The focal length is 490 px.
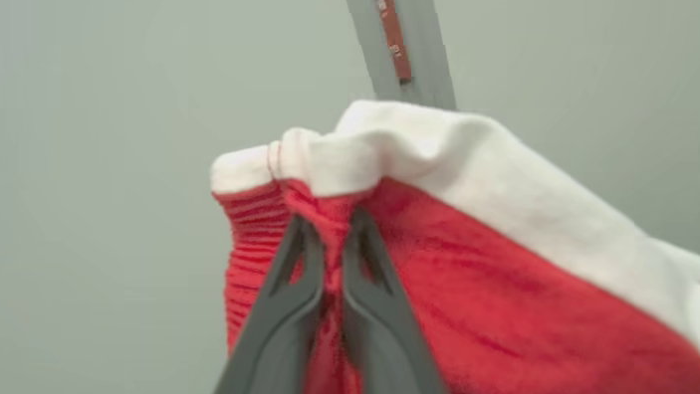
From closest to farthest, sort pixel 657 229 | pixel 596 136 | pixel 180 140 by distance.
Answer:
pixel 180 140 < pixel 596 136 < pixel 657 229

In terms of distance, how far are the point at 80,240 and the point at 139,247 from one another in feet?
0.192

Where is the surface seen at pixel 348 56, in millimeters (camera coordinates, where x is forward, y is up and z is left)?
(498, 145, 2)

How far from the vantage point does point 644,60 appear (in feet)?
1.949

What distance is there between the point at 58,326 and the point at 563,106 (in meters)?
0.619

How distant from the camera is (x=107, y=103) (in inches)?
17.33

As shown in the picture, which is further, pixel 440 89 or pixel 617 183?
pixel 617 183

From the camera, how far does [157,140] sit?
466 mm

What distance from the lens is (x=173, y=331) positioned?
542mm

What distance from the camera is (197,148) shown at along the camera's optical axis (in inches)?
18.95

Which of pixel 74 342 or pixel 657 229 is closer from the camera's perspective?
pixel 74 342

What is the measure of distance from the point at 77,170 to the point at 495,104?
1.462 ft

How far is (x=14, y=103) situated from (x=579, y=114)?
0.602m

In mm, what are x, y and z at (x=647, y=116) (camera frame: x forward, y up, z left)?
(626, 101, -371)

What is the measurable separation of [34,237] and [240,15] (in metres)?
0.300

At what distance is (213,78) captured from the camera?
1.521 ft

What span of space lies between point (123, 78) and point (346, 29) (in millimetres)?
220

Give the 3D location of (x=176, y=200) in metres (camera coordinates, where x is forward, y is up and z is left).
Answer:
(0.492, -0.003, 0.179)

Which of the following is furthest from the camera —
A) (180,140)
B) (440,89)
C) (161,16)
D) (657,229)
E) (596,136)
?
(657,229)

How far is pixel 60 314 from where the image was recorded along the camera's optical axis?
494 millimetres

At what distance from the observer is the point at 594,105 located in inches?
23.45

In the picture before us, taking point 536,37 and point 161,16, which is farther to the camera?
point 536,37

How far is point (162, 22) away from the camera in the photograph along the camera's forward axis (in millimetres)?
433
